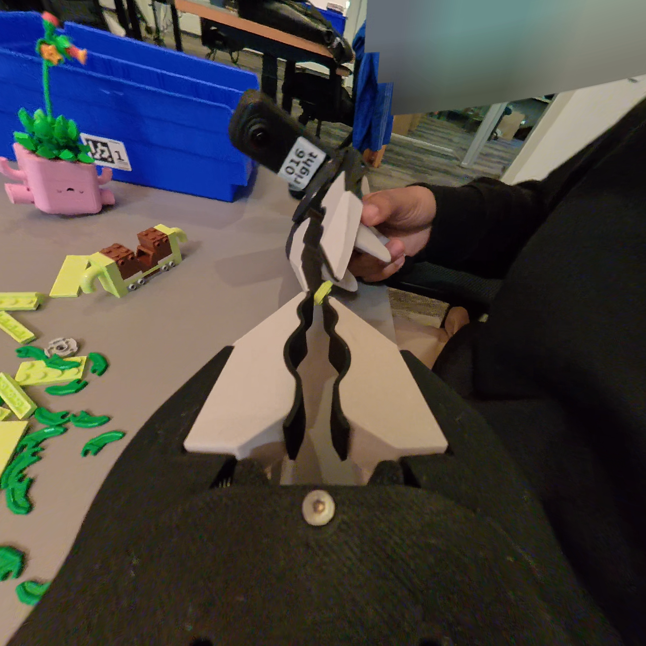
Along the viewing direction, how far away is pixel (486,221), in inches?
About 10.5 inches.
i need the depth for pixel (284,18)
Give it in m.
About 1.086 meters.
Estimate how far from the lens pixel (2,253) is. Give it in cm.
About 21.8 centimeters.
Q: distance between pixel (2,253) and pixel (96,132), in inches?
About 6.1 inches.
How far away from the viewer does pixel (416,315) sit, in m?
About 1.331 meters.
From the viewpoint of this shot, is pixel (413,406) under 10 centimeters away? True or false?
True.
